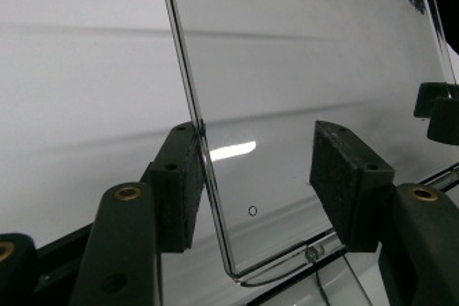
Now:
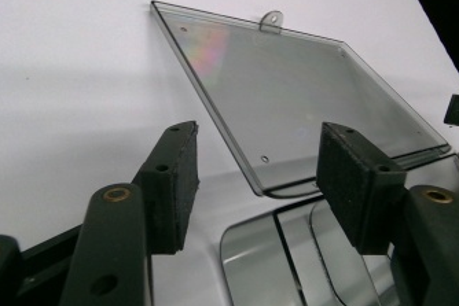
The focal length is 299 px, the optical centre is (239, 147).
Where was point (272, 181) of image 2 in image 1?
[245, 263]
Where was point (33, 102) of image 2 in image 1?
out of view
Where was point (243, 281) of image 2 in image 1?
out of view
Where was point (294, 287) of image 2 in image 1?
out of view
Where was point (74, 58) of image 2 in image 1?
[30, 150]
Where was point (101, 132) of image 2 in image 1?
[61, 226]
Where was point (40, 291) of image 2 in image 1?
on the gripper
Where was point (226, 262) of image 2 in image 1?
out of view
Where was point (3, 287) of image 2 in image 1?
on the gripper
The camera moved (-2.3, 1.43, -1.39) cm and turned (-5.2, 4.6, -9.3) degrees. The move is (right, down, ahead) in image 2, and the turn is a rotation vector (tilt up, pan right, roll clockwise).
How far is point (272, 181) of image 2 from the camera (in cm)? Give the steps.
Match in image 1: (245, 263)
Lens distortion: small
Without the rotation = (245, 263) rotated by (5.2, -4.6, 9.3) degrees = (205, 231)
Shift in x = 205 - 272 = -67 px
Pixels from centre = 205 - 239 = -34 px
Depth = (focal length × move right - pixels from centre × move ahead) / shift = (299 × (-2.3) - (-34) × (-1.39)) / (-67) = (-687.7 - 47.26) / (-67) = -734.96 / (-67) = 11.0 cm
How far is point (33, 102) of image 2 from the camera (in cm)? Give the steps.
Match in image 1: out of view, so can't triangulate
Depth by eye ≈ 11.3 cm
